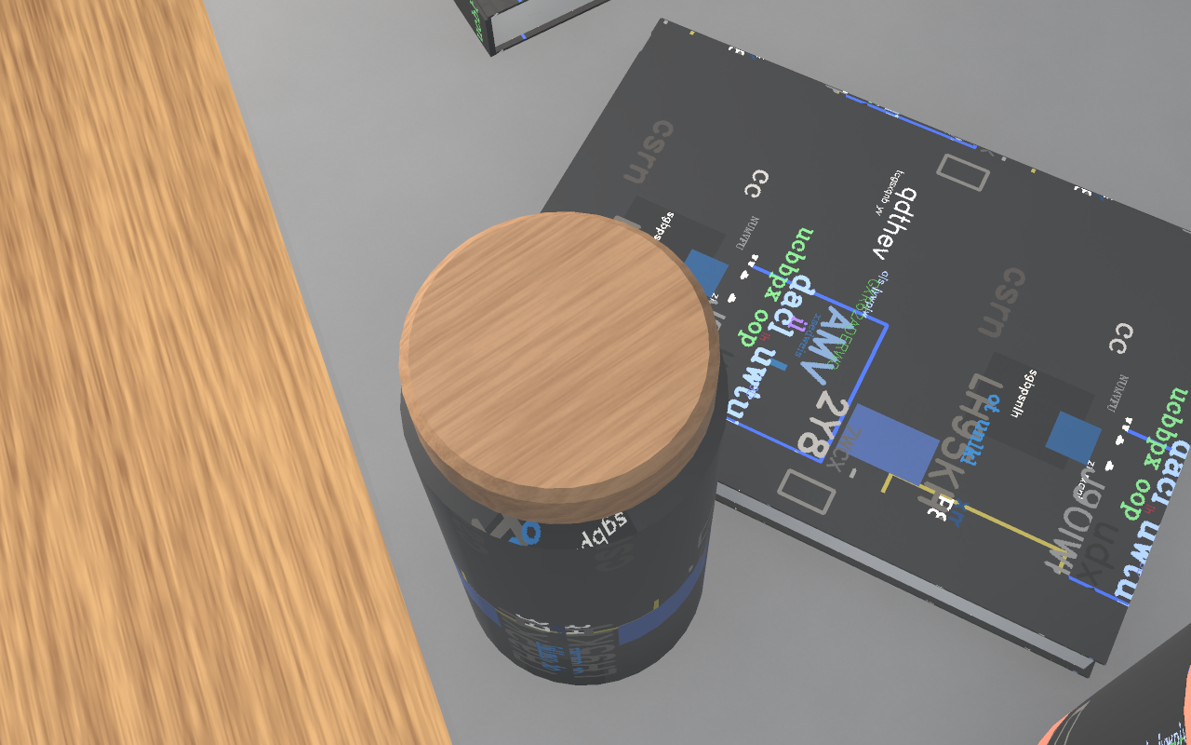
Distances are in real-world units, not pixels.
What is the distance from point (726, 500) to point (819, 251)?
0.244ft

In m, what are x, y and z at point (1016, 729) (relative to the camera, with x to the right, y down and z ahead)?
(0.105, 0.089, 0.363)

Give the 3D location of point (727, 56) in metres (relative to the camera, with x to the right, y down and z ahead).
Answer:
(0.039, -0.094, 0.431)

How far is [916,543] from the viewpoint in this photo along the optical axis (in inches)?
14.46

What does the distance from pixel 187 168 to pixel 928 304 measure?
4.242 ft

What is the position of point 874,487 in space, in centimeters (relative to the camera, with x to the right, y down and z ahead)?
(7.2, 3.0, 37.4)

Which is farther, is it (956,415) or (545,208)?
(545,208)

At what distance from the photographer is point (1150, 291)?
395mm

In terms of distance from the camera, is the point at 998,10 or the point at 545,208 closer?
the point at 545,208

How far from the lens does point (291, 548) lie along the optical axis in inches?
54.29

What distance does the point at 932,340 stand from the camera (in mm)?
391

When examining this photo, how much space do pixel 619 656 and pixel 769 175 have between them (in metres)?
0.149

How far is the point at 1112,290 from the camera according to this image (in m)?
0.395

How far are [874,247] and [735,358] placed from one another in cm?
5.2

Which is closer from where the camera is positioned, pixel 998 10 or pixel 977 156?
pixel 977 156

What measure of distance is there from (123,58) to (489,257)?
148.6cm

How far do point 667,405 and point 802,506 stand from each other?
13.2 centimetres

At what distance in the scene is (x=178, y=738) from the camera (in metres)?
1.308

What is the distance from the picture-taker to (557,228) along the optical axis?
0.265 meters

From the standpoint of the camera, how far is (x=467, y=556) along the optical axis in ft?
0.956

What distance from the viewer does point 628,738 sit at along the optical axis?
365 mm

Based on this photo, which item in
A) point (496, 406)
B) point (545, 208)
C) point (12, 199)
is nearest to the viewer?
point (496, 406)

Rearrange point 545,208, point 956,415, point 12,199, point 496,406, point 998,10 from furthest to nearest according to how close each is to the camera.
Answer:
1. point 12,199
2. point 998,10
3. point 545,208
4. point 956,415
5. point 496,406
